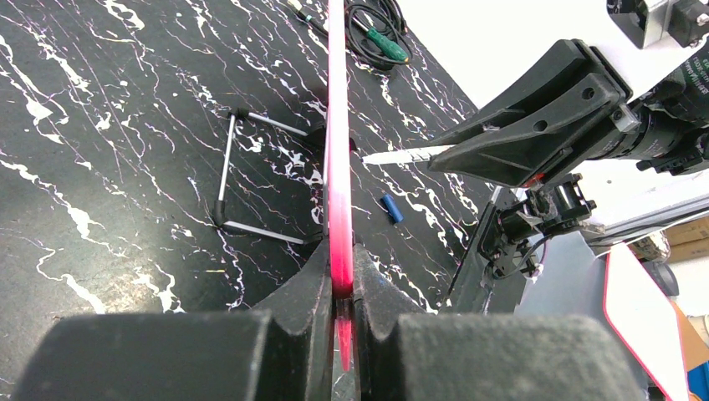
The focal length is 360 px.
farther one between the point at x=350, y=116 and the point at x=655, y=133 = point at x=350, y=116
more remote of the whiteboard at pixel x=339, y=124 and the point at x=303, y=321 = whiteboard at pixel x=339, y=124
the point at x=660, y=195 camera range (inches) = 28.9
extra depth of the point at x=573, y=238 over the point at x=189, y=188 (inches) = 17.4
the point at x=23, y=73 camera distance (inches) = 12.6
